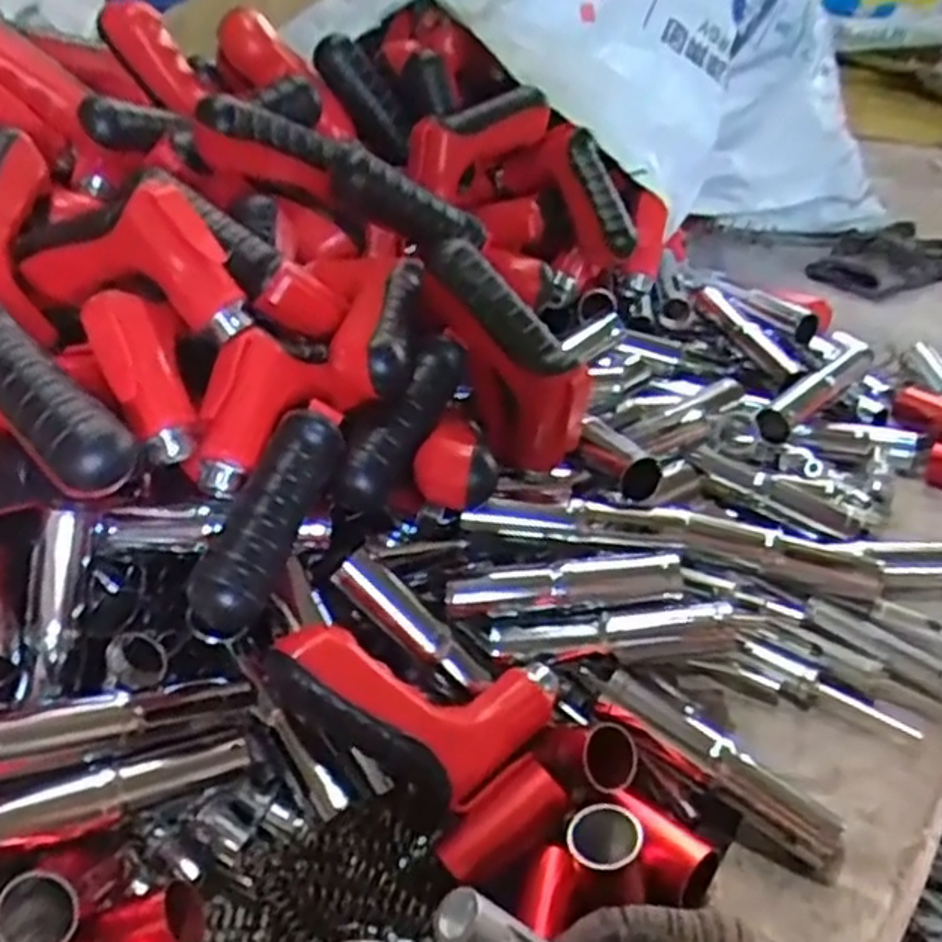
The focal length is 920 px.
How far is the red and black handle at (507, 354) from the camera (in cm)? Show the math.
Edges: (452, 237), (552, 469)
True size ≈ 14.0 cm
Size in pixels = √((552 − 452)² + (469 − 237)²) = 253 px
Distance from the camera = focal length × true size / size in pixels = 920 × 14.0 / 253 = 50.9 cm
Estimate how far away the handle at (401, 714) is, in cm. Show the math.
Edges: (265, 660), (549, 723)
True size ≈ 13.3 cm
Size in pixels = √((549 − 265)² + (723 − 660)²) = 291 px
Distance from the camera = focal length × true size / size in pixels = 920 × 13.3 / 291 = 42.0 cm
